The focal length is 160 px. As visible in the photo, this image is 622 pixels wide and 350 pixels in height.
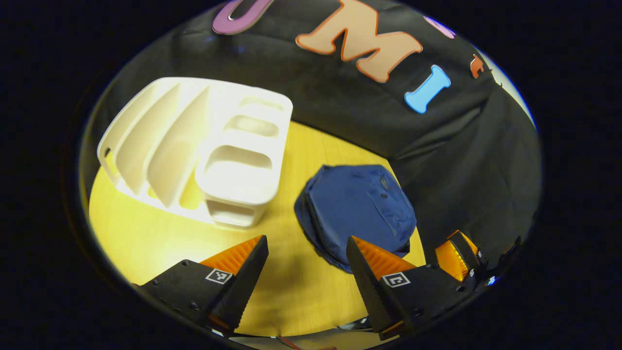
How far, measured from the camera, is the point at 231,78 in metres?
0.364

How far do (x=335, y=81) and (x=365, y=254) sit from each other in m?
0.526

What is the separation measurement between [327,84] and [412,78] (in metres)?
0.318

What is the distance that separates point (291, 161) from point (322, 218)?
0.698 ft

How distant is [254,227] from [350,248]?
0.211m

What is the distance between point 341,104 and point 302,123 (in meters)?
0.175

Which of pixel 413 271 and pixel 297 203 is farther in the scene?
pixel 297 203

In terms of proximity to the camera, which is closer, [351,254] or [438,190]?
[351,254]

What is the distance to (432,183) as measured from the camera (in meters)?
0.626

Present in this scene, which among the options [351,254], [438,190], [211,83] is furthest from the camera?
[438,190]

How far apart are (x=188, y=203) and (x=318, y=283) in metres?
0.319

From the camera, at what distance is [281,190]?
36.2 cm

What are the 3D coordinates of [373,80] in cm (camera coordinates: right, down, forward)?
(20.6, -37.2, 39.6)

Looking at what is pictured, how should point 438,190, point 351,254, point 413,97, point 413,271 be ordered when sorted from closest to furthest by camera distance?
point 413,271, point 351,254, point 413,97, point 438,190

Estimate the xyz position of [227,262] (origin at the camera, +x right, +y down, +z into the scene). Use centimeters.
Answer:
(-5.9, 6.6, 8.2)

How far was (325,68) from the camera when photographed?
14.45 inches

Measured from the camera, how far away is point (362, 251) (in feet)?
0.359

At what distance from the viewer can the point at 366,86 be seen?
0.421m

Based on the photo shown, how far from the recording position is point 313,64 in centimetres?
35.2

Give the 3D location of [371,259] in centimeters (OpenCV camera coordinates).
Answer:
(4.4, 6.8, 9.5)

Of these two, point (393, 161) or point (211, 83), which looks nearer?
point (211, 83)

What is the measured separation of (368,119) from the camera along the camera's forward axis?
0.559 metres

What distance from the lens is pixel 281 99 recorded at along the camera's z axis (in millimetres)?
263
